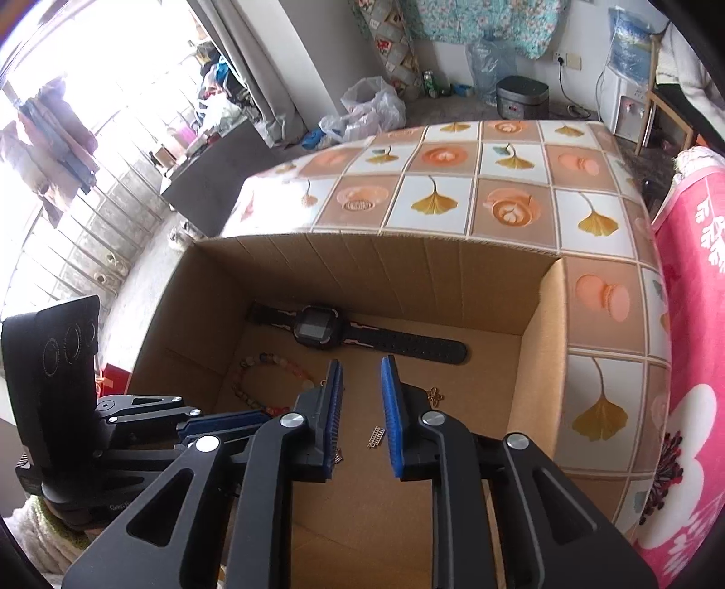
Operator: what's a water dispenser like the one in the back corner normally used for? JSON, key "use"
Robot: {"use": "dispensing drinking water"}
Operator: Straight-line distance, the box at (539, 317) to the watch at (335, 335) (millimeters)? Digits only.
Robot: 168
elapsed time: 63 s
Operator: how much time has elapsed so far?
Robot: 63 s have elapsed.
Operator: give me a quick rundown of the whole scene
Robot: A two-jaw gripper is reaching over a cardboard box holding a dark watch, a beaded bracelet and a few small metallic pieces. The box sits on a surface with a checked pattern of leaves and round motifs. Behind it are plastic bags, a water dispenser and clothes hanging by a bright railing, with pink floral fabric on the right.
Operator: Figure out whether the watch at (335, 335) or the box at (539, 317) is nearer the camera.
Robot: box
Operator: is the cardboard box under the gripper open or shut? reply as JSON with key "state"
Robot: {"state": "open"}
